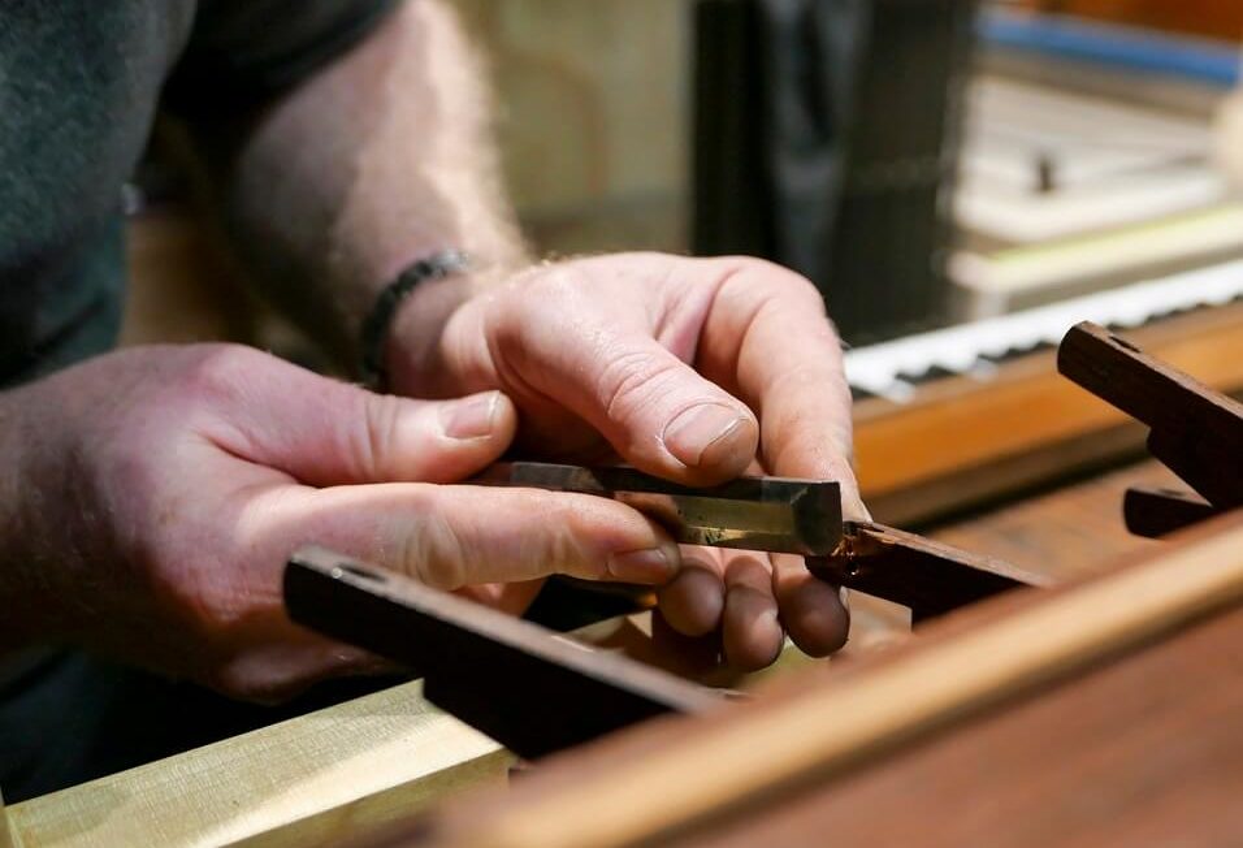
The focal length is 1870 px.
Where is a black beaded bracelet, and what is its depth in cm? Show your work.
Pixel: (394, 301)
Edges: (359, 371), (446, 250)
Size in pixels = √((446 - 359)² + (371 - 250)²) = 149 px
Physical size ≈ 4.5 cm
Distance from the camera = focal length × physical size / size in pixels = 1870 × 4.5 / 149 = 56.5 cm
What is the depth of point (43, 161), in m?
0.490
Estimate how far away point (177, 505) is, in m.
0.410
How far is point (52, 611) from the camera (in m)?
0.434
